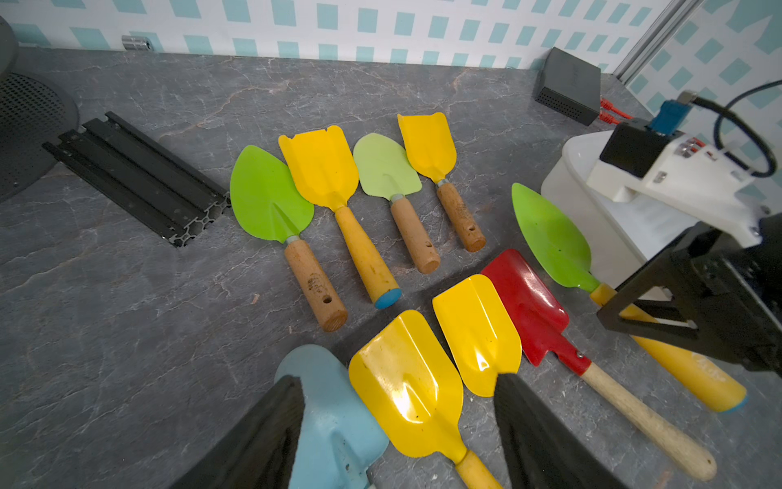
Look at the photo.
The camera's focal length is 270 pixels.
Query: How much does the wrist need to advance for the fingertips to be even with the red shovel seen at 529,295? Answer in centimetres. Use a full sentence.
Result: In the pointing direction, the distance still to close between the jaws and the red shovel seen at 529,295 is 15.8 centimeters.
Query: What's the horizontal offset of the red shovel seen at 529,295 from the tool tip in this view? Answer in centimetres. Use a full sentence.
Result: To be in line with the red shovel seen at 529,295, the fingertips should slide 13.6 centimeters right.
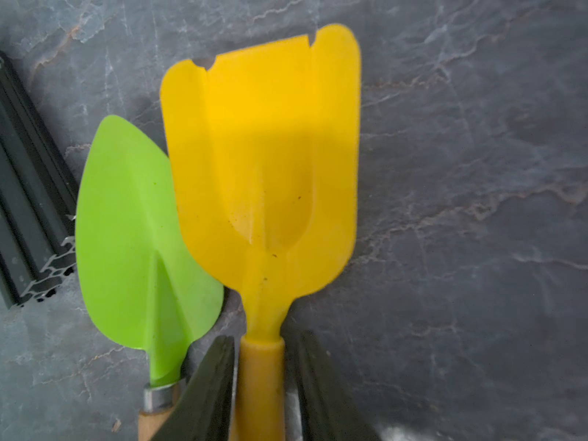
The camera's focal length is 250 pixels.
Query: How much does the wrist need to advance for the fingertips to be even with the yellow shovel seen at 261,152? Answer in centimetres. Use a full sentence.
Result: In the pointing direction, the distance still to close between the jaws and the yellow shovel seen at 261,152 is 3.1 centimeters.
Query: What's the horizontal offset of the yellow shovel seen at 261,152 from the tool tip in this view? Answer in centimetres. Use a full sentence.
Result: To be in line with the yellow shovel seen at 261,152, the fingertips should slide 0.2 centimeters left.
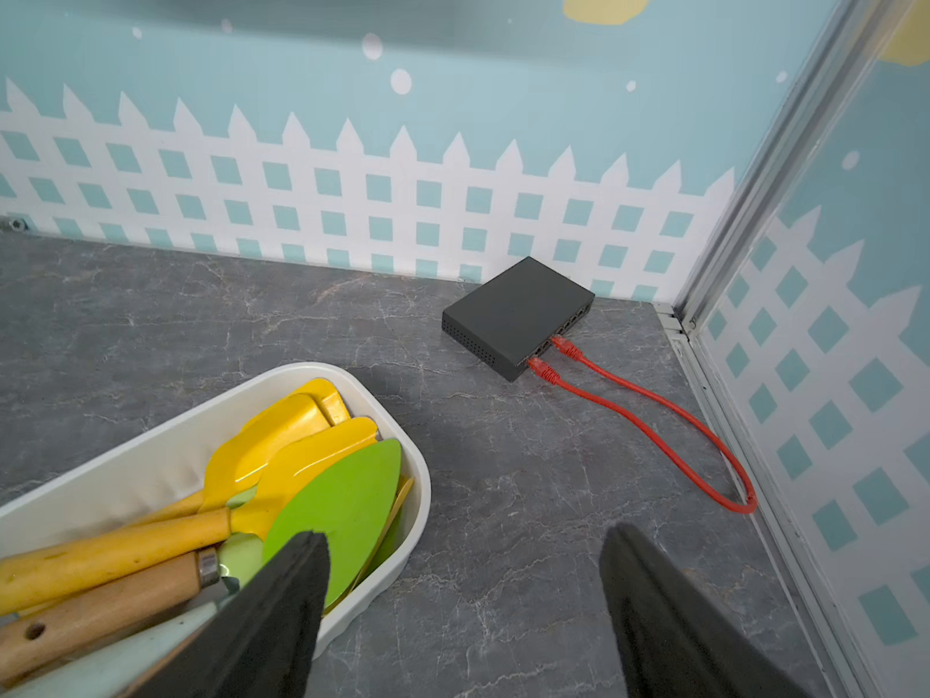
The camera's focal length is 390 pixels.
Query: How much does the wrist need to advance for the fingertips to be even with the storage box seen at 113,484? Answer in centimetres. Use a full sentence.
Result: In the pointing direction, the distance still to close between the jaws and the storage box seen at 113,484 is 11.4 centimeters.
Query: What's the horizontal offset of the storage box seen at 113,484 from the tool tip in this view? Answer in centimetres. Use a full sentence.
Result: To be in line with the storage box seen at 113,484, the fingertips should slide 21.8 centimeters left.
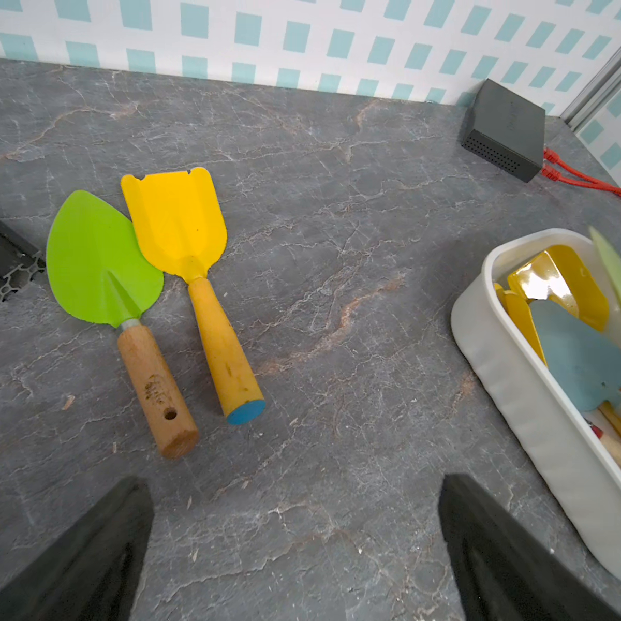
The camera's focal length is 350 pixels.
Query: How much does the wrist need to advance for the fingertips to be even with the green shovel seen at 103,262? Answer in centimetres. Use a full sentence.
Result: In the pointing direction, the distance still to close between the jaws and the green shovel seen at 103,262 is 17.8 centimeters.
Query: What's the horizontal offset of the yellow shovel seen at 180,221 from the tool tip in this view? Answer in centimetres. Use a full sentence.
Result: To be in line with the yellow shovel seen at 180,221, the fingertips should slide 9.0 centimeters left.
